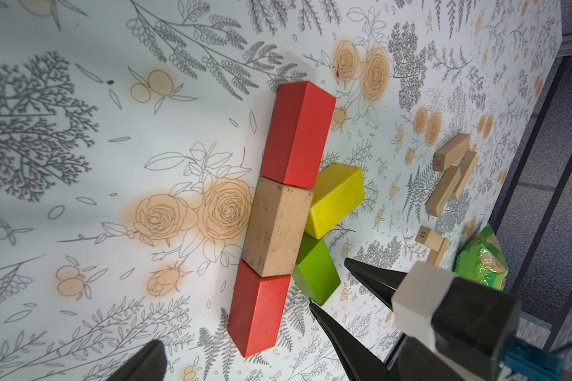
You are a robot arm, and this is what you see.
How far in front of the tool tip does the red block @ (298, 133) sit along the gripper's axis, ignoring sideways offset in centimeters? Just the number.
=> 8.9
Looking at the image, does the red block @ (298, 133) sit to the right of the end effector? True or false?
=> true
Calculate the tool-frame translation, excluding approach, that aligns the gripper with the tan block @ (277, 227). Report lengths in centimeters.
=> left 0.1, up 1.0
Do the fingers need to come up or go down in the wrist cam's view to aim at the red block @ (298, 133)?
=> up
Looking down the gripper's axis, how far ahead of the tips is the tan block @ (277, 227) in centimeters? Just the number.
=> 7.3
